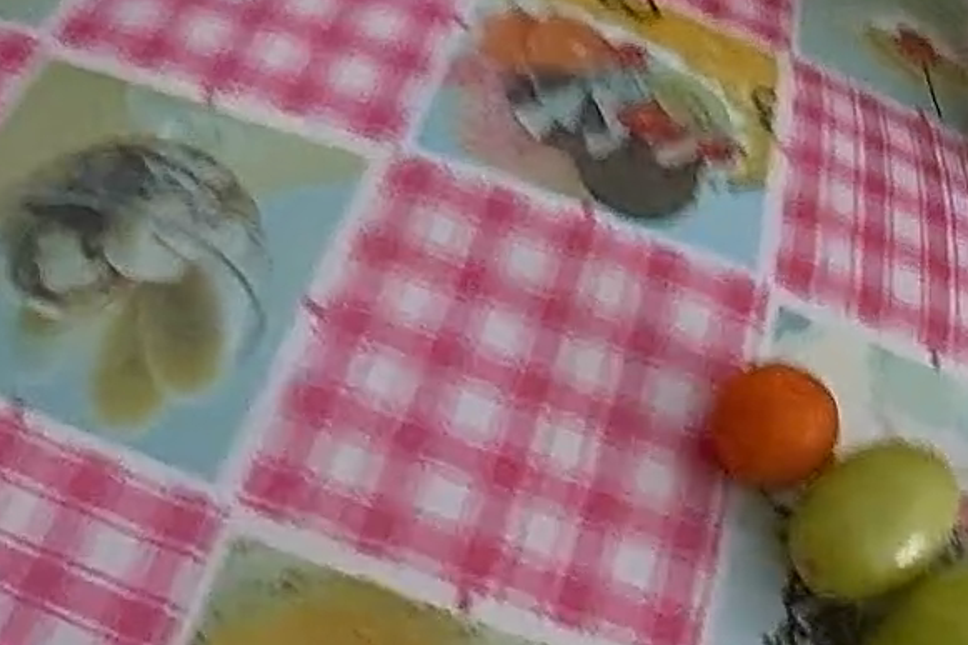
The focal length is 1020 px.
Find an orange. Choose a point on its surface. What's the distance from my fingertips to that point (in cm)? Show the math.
Where the fingertips would meet: pixel (373, 634), depth ≈ 13.1 cm
Orange: pixel (770, 417), depth ≈ 25.0 cm
Ahead = object depth − fingertip depth = 25.0 − 13.1 = 11.9 cm
Right of the fingertips ≈ 10.2 cm
Down from the fingertips ≈ -2.2 cm
Straight-line distance = √(ahead² + right² + down²) = √(11.9² + 10.2² + (-2.2)²) = 15.8 cm
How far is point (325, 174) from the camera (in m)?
0.301
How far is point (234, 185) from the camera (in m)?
0.296
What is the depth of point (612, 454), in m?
0.269
